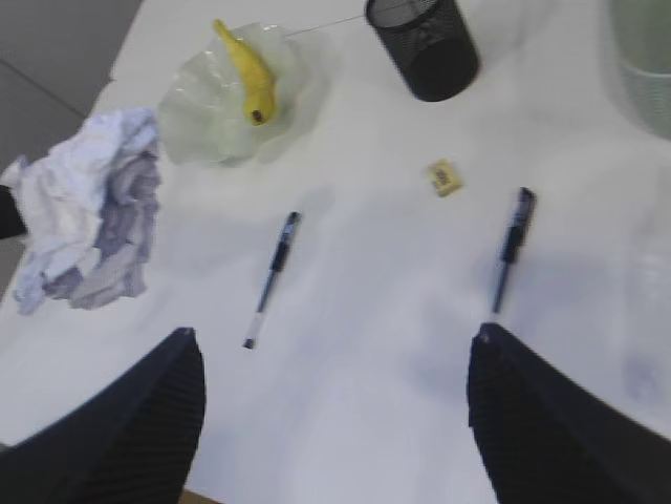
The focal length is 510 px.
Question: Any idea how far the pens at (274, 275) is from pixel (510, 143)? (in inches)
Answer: Approximately 10.5 inches.

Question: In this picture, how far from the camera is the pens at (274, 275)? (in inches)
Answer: Roughly 21.3 inches.

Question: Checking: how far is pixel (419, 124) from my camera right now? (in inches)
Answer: Depth: 20.9 inches.

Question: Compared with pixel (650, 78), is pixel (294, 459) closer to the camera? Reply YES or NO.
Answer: NO

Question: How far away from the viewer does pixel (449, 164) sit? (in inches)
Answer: Looks like 19.2 inches.

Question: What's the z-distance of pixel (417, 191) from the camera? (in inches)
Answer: 19.5 inches or so.

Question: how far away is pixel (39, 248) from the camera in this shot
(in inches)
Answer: 9.5 inches, roughly.

